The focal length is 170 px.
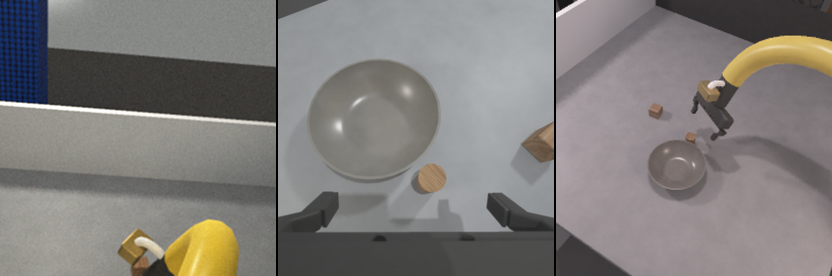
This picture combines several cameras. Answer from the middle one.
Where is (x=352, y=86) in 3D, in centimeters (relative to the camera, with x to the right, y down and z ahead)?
(-9.2, -7.5, 23.9)

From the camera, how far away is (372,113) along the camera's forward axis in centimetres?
24.3

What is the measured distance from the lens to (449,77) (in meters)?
0.27

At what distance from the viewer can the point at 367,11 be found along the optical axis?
0.32 meters

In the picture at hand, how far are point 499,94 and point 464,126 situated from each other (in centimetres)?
8.1

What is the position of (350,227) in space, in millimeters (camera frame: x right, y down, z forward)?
(-78, 106, 198)

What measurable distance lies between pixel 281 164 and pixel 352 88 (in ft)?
0.47

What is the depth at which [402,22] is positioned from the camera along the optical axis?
311 mm

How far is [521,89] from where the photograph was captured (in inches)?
10.71

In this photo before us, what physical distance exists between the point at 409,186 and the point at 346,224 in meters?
0.09

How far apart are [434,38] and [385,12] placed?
0.371 ft

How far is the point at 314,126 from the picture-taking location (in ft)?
0.66

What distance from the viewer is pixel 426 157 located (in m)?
0.23

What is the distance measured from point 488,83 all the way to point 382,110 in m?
0.17

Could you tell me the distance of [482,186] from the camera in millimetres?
221

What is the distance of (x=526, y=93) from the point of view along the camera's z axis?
0.27 meters

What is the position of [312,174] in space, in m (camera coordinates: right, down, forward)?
(-0.137, 0.049, 0.215)
